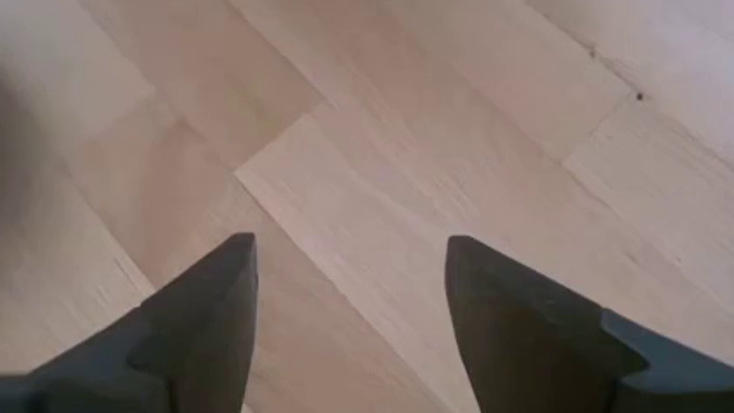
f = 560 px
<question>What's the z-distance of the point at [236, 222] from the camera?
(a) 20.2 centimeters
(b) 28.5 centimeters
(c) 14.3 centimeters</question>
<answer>a</answer>
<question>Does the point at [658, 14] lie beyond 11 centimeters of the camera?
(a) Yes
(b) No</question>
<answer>a</answer>
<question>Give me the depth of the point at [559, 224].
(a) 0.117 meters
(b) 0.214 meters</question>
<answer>b</answer>
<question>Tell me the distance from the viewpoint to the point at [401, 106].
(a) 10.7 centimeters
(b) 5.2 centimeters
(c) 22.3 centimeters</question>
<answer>c</answer>
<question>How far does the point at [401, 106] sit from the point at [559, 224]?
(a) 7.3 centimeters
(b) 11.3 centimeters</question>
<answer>a</answer>
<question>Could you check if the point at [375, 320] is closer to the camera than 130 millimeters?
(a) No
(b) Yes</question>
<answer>a</answer>
